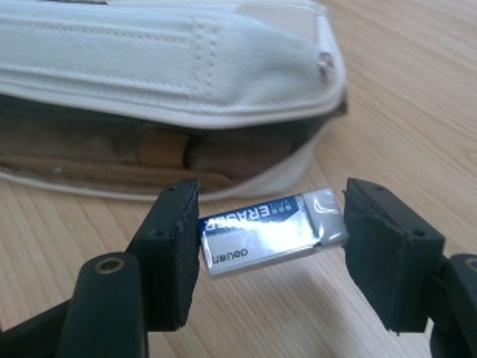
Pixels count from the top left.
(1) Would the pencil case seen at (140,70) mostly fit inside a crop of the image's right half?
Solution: no
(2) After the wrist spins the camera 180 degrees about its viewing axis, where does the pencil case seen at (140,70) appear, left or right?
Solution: right
